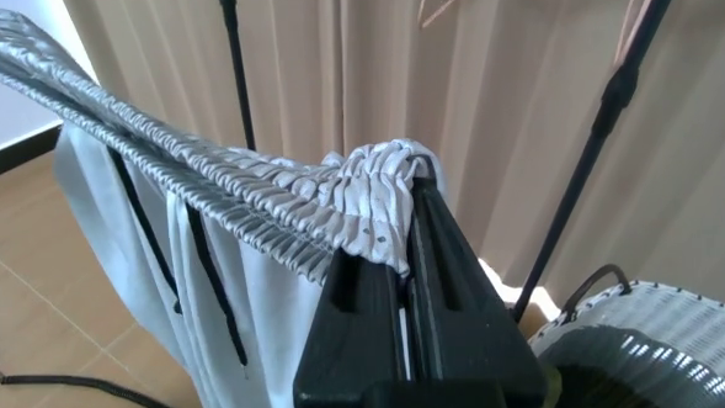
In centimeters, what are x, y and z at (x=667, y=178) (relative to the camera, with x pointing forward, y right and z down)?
(83.7, 64.8, -5.5)

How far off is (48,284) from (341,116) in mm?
1053

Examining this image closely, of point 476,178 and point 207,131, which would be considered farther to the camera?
point 207,131

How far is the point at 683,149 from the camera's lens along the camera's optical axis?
0.790m

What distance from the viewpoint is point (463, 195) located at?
111.1 cm

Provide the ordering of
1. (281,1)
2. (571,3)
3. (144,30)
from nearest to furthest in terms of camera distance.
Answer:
(571,3) < (281,1) < (144,30)

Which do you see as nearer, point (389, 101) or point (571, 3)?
point (571, 3)

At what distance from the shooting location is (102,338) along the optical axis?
1108mm

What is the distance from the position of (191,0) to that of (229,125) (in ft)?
1.307

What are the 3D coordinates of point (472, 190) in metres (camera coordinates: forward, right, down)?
(1.090, 0.299, -0.036)

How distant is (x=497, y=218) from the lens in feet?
3.615

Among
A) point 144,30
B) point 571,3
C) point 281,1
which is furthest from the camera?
point 144,30

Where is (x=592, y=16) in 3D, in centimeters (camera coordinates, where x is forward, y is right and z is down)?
(72.3, 42.1, -34.1)

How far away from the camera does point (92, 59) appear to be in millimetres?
1505

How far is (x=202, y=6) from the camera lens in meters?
1.088

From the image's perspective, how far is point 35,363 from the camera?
1.065 m

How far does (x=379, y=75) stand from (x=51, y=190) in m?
1.430

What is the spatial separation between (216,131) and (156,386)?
822mm

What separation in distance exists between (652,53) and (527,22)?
0.228 m

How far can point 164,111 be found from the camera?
1469mm

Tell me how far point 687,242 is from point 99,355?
1.492 meters

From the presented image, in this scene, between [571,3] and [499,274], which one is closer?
[571,3]

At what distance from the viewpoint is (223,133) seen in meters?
1.410
